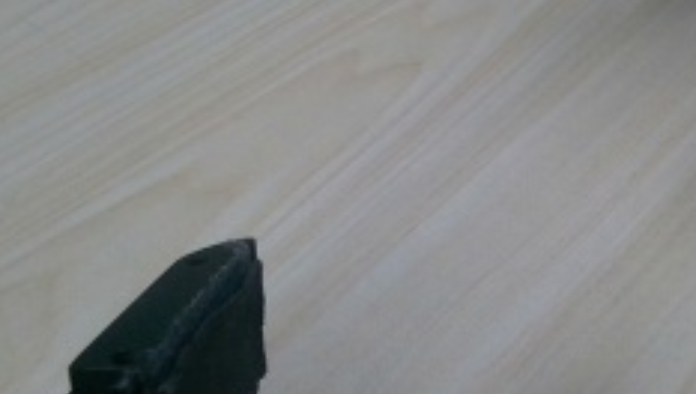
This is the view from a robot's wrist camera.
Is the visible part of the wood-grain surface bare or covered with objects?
Bare, apart from the gripper in view
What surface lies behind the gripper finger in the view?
A pale surface with a wood-grain pattern lies behind the gripper finger.
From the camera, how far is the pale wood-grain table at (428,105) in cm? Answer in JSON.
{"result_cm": 22.1}
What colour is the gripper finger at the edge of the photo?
The gripper finger is black.
